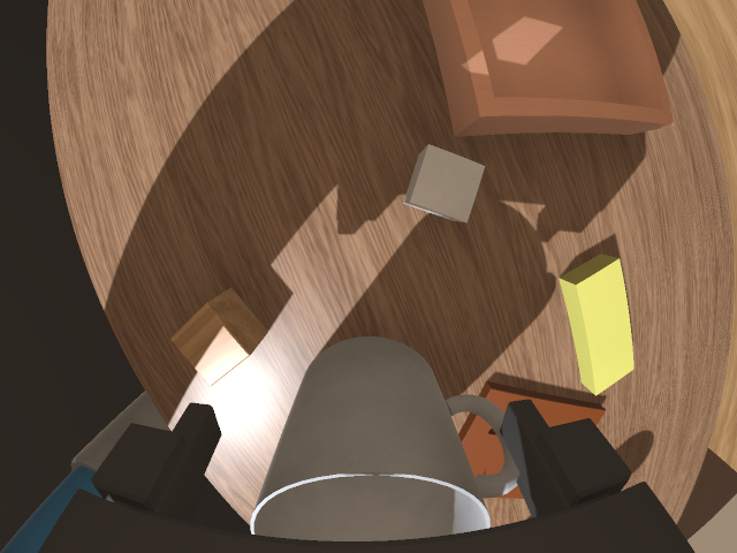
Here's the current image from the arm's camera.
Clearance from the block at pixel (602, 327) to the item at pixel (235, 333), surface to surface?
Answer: 7.0 inches
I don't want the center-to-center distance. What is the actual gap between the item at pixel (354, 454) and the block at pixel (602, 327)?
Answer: 2.9 inches
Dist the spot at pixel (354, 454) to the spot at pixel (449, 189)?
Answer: 4.5 inches
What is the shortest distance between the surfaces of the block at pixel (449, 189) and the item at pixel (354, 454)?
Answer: 2.9 inches
